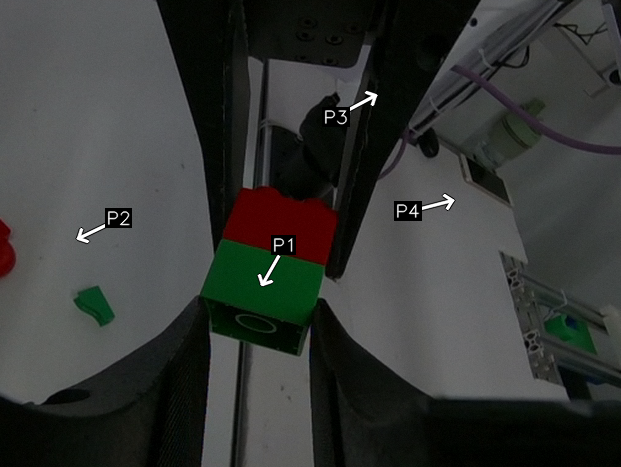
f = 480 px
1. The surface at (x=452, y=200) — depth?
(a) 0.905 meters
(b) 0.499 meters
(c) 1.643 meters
a
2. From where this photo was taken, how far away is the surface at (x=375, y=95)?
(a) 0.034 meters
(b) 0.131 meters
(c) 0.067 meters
b
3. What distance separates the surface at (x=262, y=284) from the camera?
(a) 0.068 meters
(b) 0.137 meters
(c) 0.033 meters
b
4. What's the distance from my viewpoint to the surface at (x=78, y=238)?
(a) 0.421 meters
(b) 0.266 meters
a
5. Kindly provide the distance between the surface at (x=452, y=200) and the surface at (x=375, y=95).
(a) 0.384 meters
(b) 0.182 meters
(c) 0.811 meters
c
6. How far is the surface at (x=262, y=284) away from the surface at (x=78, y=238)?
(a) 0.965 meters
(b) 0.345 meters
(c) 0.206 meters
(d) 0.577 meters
b
